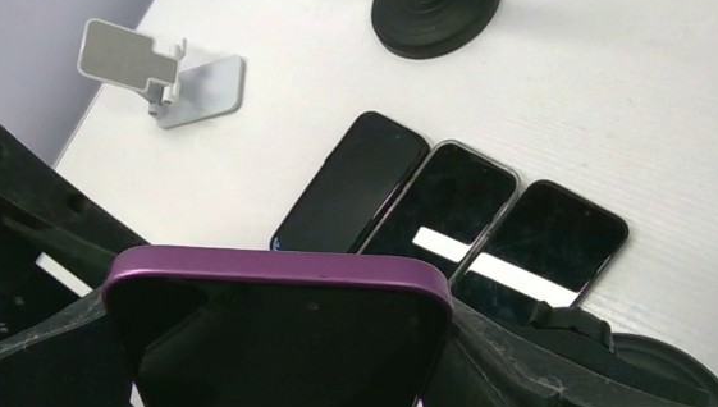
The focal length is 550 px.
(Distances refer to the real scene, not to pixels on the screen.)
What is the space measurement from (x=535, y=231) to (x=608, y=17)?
17.2 centimetres

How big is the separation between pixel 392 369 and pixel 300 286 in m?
0.033

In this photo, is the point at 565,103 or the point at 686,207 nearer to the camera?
the point at 686,207

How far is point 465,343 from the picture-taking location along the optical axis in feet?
0.357

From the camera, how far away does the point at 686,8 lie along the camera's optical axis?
414mm

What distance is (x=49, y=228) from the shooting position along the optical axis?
0.587ft

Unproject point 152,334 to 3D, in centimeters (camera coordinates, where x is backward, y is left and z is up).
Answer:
(-11.1, 4.3, -2.8)

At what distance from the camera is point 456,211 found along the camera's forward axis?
0.421m

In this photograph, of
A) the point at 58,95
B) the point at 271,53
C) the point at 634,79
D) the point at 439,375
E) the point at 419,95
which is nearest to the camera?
the point at 439,375

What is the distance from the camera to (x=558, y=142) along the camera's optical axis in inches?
16.41

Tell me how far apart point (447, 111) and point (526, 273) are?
147mm

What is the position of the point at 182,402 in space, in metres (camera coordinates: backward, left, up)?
(-0.126, 0.042, -0.048)

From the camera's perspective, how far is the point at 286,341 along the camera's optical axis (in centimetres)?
11.4

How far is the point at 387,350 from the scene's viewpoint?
0.117 m

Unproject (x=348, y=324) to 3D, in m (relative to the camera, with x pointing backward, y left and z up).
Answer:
(-0.111, 0.002, -0.025)

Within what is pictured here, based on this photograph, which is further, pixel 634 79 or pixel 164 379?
pixel 634 79

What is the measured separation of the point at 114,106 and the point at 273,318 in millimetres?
625

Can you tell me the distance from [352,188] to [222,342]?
352 mm

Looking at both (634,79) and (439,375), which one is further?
(634,79)

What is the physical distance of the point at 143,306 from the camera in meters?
0.105

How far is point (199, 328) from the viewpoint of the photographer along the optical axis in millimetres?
110

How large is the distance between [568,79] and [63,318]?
405 millimetres

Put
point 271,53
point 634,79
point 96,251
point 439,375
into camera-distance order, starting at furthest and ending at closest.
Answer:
point 271,53 → point 634,79 → point 96,251 → point 439,375
